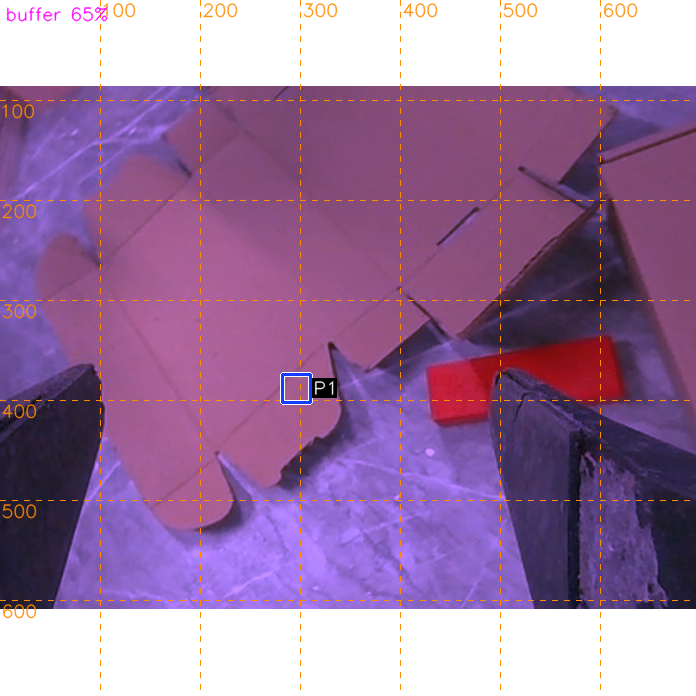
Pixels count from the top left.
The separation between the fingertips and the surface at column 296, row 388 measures 0.220 metres.
